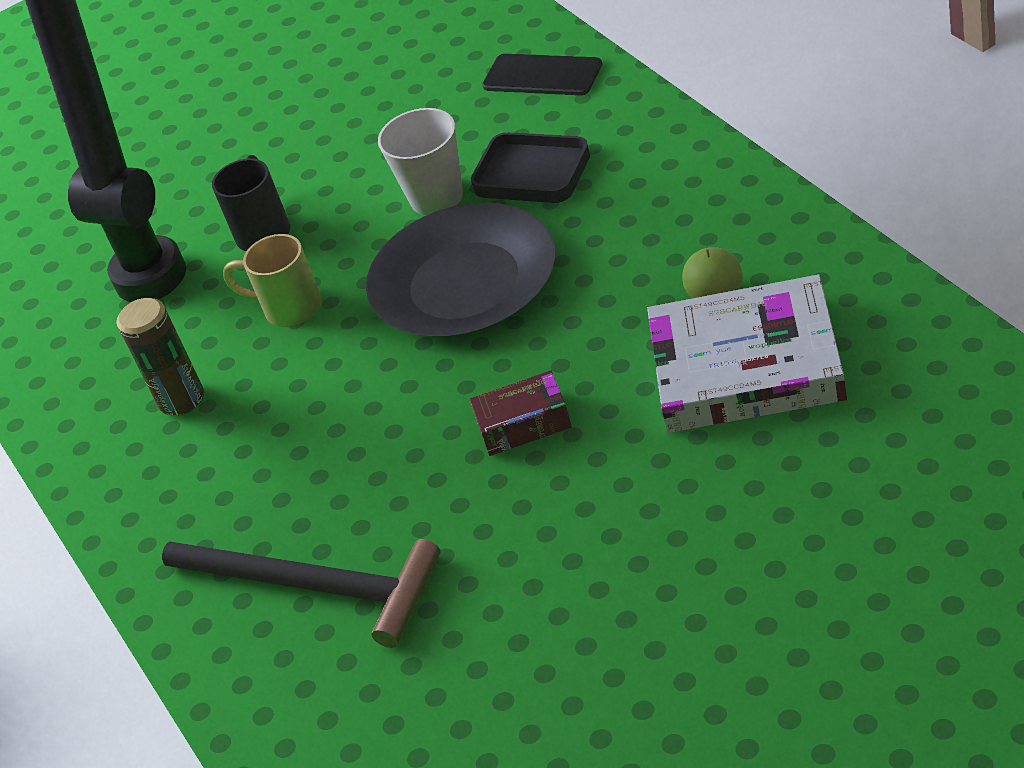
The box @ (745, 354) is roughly 0.2 m across.
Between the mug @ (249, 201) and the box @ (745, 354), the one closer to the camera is the box.
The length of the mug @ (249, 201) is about 0.1 m.
